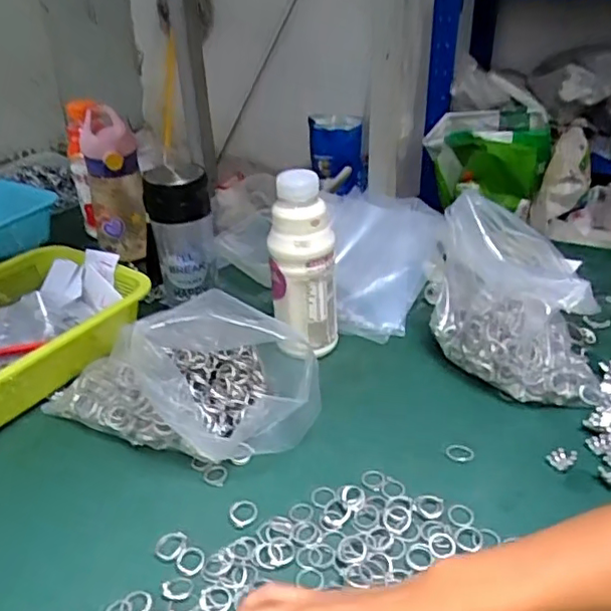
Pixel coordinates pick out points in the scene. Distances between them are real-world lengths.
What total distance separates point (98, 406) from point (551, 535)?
1.308 ft

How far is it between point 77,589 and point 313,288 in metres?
0.329

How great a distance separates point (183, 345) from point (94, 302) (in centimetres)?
15.4

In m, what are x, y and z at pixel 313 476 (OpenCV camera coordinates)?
(0.006, 0.142, 0.501)

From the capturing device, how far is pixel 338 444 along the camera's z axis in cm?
53.0

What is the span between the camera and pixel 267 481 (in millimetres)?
497

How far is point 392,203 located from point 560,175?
93.9 centimetres

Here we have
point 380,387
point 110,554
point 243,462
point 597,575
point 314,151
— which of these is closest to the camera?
point 597,575

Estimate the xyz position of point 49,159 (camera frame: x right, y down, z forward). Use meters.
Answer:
(-0.528, -0.302, 1.251)

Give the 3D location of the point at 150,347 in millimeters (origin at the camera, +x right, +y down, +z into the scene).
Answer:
(-127, 34, 497)

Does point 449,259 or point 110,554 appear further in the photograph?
point 449,259

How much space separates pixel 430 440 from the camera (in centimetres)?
54.1

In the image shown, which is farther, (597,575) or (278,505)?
(278,505)

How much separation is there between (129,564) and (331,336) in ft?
0.994

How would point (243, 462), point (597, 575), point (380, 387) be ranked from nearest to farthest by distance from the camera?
point (597, 575)
point (243, 462)
point (380, 387)

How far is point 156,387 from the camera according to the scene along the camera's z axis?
1.644ft

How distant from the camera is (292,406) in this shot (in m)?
0.528

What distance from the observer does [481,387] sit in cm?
59.5

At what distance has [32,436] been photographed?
21.77 inches

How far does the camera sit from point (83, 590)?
1.392 feet

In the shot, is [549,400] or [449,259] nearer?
[549,400]

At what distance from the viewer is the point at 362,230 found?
78.8cm

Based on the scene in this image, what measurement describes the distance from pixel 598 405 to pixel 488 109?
4.388 feet
